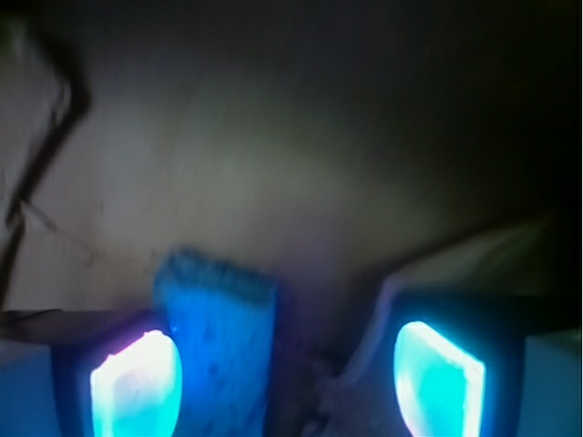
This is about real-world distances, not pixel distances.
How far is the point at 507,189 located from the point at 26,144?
5.45 inches

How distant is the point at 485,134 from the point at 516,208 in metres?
0.02

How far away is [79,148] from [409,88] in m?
0.10

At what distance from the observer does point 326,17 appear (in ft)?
0.26

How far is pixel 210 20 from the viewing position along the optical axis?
0.269 feet

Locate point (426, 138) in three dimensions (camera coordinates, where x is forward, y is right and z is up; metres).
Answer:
(0.083, 0.042, 0.024)

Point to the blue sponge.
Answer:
(218, 346)

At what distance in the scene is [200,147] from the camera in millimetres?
86

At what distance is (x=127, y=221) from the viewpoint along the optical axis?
8.3 centimetres

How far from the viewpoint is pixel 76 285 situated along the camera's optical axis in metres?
0.08

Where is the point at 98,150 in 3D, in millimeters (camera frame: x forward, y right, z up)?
(83, -51, 21)

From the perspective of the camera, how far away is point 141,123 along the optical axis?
8.5cm

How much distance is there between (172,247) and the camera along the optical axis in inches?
3.30

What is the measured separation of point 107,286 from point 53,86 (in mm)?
61

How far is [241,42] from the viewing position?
0.270 ft
